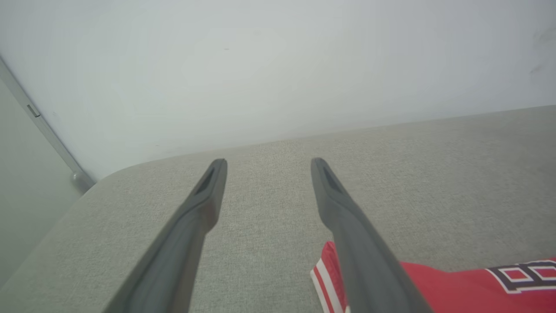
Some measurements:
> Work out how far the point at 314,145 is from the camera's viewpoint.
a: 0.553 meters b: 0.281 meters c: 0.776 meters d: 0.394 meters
d: 0.394 meters
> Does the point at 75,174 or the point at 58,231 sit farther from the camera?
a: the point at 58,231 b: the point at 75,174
b: the point at 75,174
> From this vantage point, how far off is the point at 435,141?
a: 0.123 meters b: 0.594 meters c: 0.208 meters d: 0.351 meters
d: 0.351 meters
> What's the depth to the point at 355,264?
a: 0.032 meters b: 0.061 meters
b: 0.061 meters
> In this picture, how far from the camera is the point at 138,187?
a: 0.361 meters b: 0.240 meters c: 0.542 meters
a: 0.361 meters
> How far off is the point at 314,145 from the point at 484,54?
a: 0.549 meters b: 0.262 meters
a: 0.549 meters
